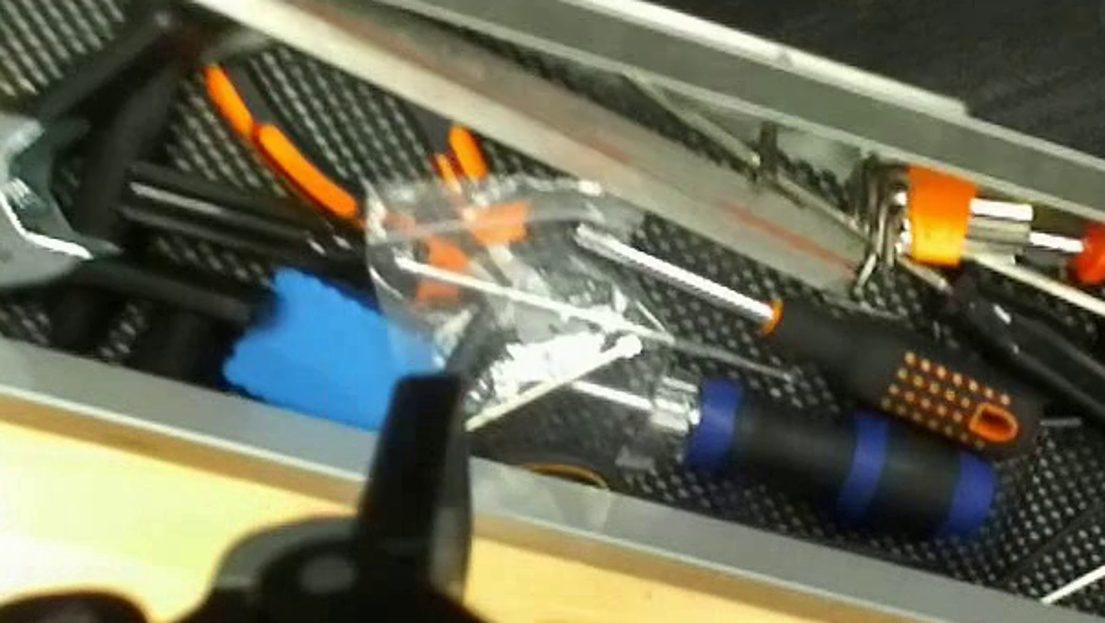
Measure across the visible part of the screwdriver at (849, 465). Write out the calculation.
True span ~ 13.8 cm
Edges: (644, 395), (988, 513)
Span in the image = sqrt((988 - 644)**2 + (513 - 395)**2) = 364 px
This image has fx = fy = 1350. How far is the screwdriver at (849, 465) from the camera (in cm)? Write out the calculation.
Distance = focal length * true span / span in the image = 1350 * 13.8 / 364 = 51.2 cm
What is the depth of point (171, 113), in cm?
47.3
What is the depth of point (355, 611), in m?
0.103
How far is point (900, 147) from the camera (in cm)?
46.0
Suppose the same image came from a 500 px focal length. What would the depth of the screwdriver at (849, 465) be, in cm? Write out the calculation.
Distance = focal length * true span / span in the image = 500 * 13.8 / 364 = 19.0 cm
